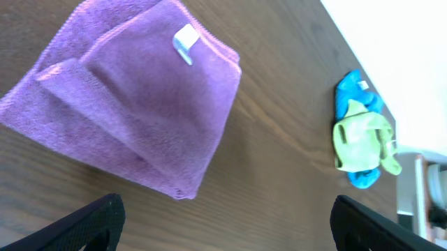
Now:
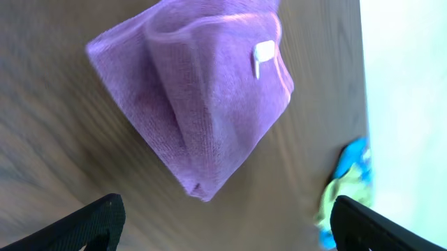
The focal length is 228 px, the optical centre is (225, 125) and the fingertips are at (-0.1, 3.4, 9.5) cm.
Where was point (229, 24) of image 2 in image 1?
[131, 29]
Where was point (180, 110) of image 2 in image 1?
[109, 129]
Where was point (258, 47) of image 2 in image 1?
[176, 36]
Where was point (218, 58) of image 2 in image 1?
[140, 64]
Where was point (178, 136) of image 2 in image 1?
[130, 152]
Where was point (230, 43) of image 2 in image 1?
[147, 45]
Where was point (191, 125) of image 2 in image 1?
[128, 138]
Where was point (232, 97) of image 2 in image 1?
[175, 94]
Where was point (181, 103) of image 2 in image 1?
[105, 123]
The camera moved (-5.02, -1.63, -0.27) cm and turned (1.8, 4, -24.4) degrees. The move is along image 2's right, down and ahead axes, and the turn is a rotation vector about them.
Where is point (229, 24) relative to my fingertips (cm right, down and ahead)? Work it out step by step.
Match in image 1: (131, 29)
Lens distortion: small
With the camera's turn undone = (131, 29) rotated by (-1.8, -4, 24.4) degrees = (162, 1)
Shift in x = 162 - 229 = -67 px
Pixels from centre = 162 - 225 = -63 px
Depth = (focal length * move right - pixels from centre * move ahead) / shift = (228 * (-5.02) - (-63) * (-0.27)) / (-67) = (-1144.56 - 17.01) / (-67) = -1161.57 / (-67) = 17.3 cm
Right of the camera = (x - centre x) * depth / focal length = (229 - 225) * 17.3 / 228 = 0.3 cm
Down from the camera = (y - centre y) * depth / focal length = (24 - 125) * 17.3 / 228 = -7.7 cm
From the fingertips = (right, down, depth) - fingertips = (0.3, -7.7, 17.3) - (-0.1, 3.4, 9.5) = (0.4, -11.1, 7.8) cm
Is that point where the fingertips would close? no
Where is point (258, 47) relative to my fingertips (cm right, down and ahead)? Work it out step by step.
Match in image 1: (176, 36)
Lens distortion: small
With the camera's turn undone = (176, 36) rotated by (-1.8, -4, 24.4) degrees = (200, 27)
Shift in x = 200 - 258 = -58 px
Pixels from centre = 200 - 225 = -25 px
Depth = (focal length * move right - pixels from centre * move ahead) / shift = (228 * (-5.02) - (-25) * (-0.27)) / (-58) = (-1144.56 - 6.75) / (-58) = -1151.31 / (-58) = 19.9 cm
Right of the camera = (x - centre x) * depth / focal length = (258 - 225) * 19.9 / 228 = 2.9 cm
Down from the camera = (y - centre y) * depth / focal length = (47 - 125) * 19.9 / 228 = -6.8 cm
From the fingertips = (right, down, depth) - fingertips = (2.9, -6.8, 19.9) - (-0.1, 3.4, 9.5) = (3.0, -10.2, 10.4) cm
Is that point where the fingertips would close? no
